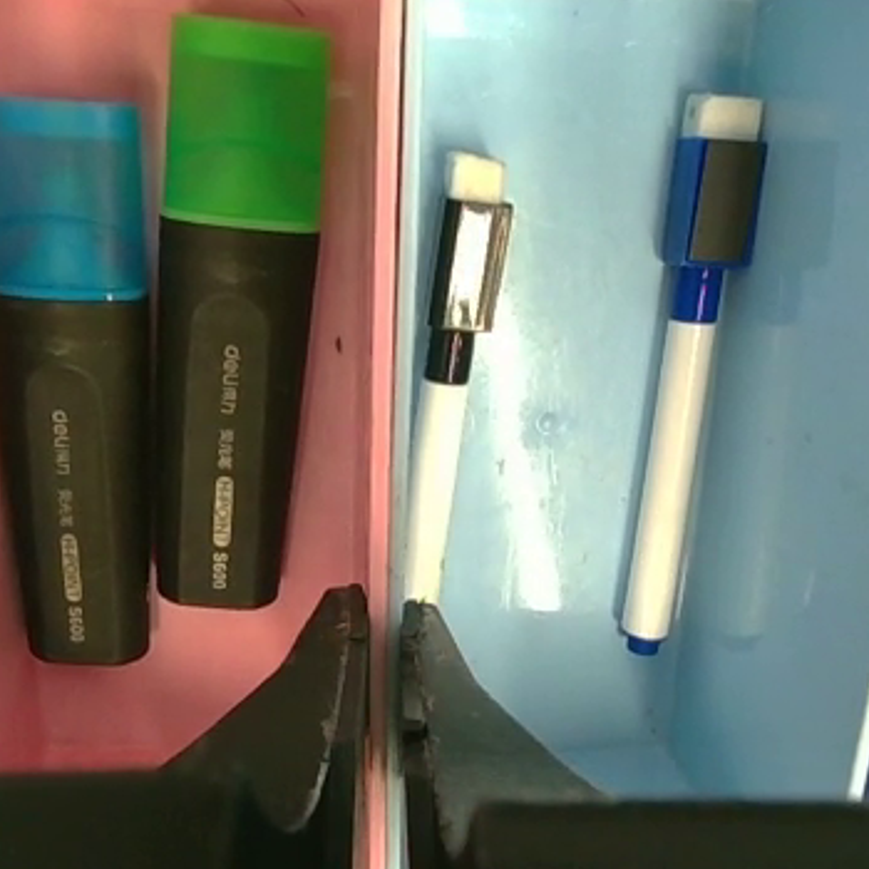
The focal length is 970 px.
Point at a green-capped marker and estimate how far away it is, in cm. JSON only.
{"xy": [247, 98], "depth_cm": 14.7}
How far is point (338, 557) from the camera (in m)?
0.193
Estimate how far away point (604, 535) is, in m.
0.232
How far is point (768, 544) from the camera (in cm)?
20.5
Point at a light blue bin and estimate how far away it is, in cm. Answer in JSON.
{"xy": [574, 13], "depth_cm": 19.3}
